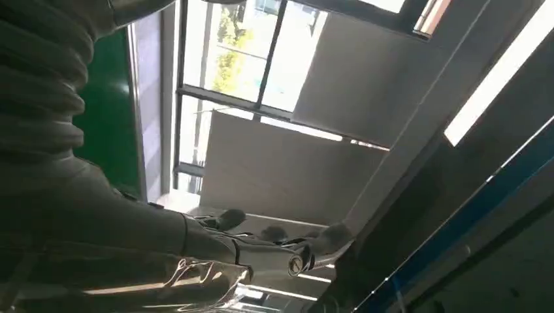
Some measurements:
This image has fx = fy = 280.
> What's the depth to point (223,94)?
About 2.40 m.
> Camera distance of point (471,21)?
About 1.76 m.
> What is the depth value of point (166,53)?
About 2.12 m.
> Would point (167,39) be more than 0.97 m from the camera in this shot?
Yes.
> How far from the camera would you say point (208,90) is?
About 2.41 m.
> How far is point (267,94) from where the picture was taken?
About 2.34 m.
